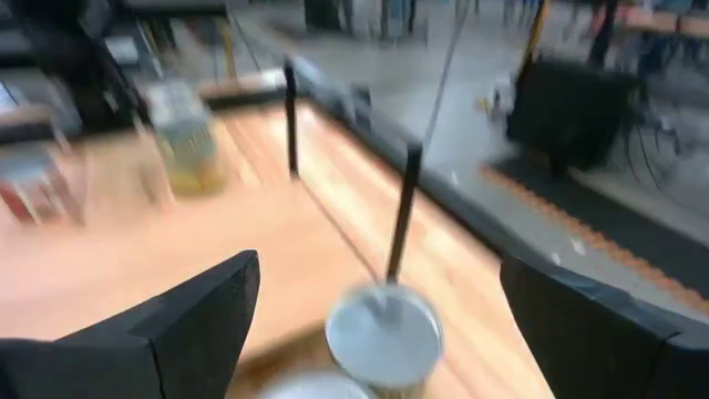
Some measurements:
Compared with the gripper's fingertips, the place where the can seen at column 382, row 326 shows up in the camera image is lower.
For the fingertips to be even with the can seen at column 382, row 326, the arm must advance 7.3 centimeters.
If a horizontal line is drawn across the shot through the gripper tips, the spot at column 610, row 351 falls below it.
